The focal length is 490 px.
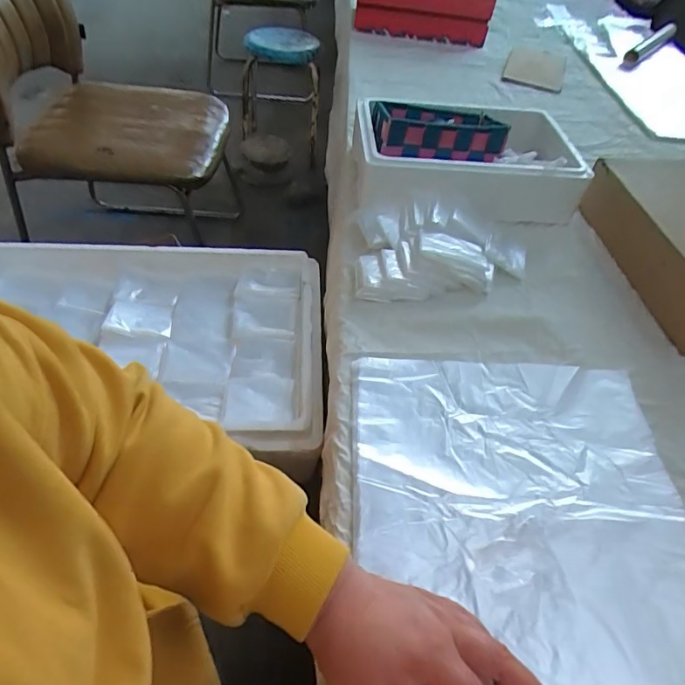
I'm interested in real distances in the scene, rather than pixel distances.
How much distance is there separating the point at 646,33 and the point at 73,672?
5.232 feet

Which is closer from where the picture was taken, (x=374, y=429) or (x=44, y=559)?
(x=44, y=559)

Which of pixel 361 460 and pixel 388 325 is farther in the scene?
pixel 388 325

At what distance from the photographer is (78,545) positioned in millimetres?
246

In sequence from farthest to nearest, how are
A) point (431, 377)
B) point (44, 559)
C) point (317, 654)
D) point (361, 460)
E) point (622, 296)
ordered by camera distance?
point (622, 296) > point (431, 377) > point (361, 460) > point (317, 654) > point (44, 559)

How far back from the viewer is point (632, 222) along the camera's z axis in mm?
647

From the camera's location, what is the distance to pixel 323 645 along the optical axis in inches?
12.56

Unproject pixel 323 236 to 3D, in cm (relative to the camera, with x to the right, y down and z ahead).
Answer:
(-6.0, -34.1, 156.0)

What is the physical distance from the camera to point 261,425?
0.552 m

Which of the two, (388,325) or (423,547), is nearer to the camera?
(423,547)

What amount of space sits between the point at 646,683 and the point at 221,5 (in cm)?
251.6

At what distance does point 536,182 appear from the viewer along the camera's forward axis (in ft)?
2.198

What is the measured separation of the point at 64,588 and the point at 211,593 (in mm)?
107

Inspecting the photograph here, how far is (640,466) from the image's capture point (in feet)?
1.549

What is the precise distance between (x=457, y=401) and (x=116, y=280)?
0.530 metres

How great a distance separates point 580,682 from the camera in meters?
0.356

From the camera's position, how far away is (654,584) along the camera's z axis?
1.317 feet

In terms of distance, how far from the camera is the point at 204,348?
63.2 cm

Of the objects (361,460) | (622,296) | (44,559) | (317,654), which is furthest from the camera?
(622,296)

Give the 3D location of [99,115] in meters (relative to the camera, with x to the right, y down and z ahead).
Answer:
(-0.551, -0.513, 1.098)

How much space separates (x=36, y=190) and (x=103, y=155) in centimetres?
63.1

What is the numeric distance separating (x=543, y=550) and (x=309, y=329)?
0.368 m

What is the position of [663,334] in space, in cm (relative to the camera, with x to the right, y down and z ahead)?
(38.8, -1.0, 58.6)
